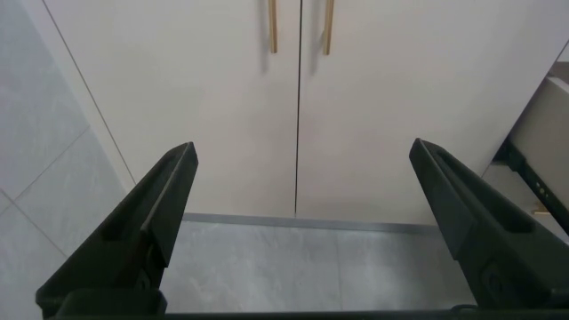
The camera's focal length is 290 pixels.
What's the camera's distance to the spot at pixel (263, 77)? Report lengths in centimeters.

48.1 centimeters

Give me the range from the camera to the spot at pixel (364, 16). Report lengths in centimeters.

40.3 centimeters

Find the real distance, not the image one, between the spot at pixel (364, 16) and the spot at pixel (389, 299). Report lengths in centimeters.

63.3 centimeters

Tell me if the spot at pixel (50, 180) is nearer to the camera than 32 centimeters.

No

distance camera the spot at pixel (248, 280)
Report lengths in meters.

0.732 meters

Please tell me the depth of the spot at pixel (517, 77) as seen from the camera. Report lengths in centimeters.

44.1 centimeters

